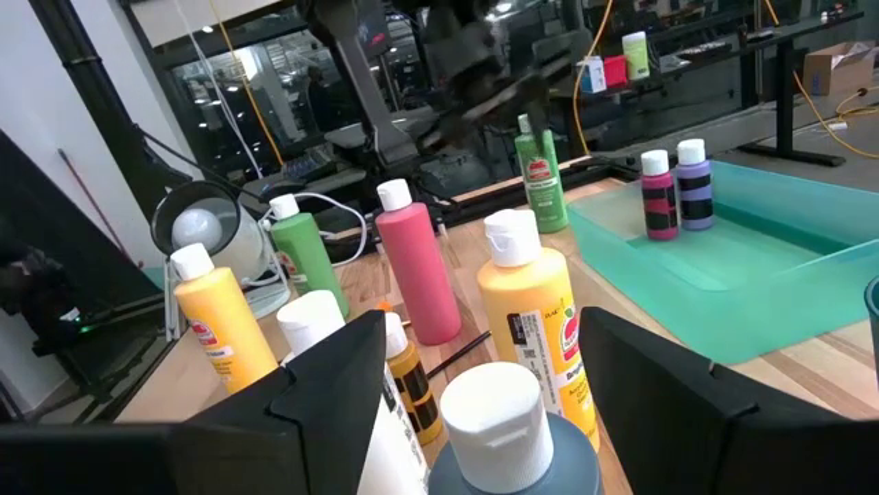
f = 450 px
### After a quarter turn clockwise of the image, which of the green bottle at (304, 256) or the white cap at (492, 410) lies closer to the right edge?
The green bottle.

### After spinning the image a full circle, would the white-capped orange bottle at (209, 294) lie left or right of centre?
Left.

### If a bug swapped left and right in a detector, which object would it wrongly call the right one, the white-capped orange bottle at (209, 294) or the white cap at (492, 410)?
The white-capped orange bottle.

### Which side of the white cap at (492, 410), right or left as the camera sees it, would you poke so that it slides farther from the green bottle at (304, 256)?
Left.

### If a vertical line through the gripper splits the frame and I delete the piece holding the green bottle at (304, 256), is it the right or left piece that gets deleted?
Left.

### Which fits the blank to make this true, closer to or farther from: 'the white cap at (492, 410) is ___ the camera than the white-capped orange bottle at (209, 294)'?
Closer to.

